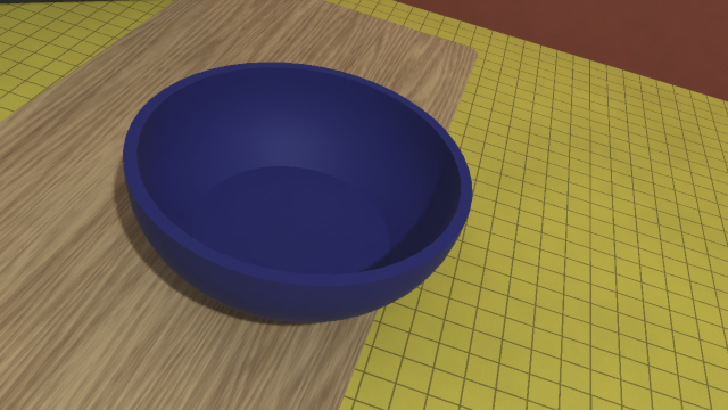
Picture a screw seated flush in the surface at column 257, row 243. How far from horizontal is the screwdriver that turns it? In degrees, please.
~90 deg
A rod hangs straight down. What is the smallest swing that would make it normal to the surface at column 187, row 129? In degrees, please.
~70 deg
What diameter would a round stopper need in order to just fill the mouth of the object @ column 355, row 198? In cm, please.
~13cm
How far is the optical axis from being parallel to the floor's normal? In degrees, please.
~49 deg
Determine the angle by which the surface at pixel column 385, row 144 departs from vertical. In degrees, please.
~24 deg
